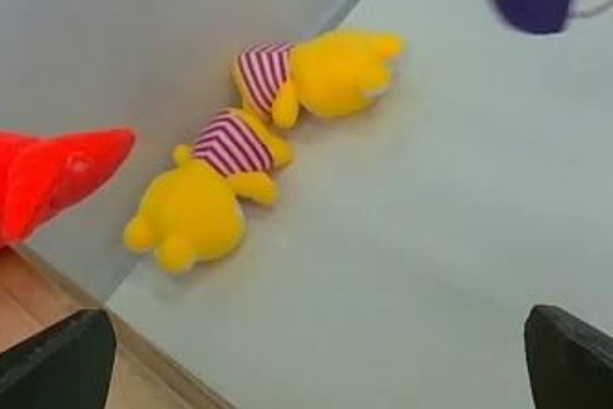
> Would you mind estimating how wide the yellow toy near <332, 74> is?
approx. 0.091 metres
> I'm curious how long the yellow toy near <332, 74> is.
approx. 0.171 metres
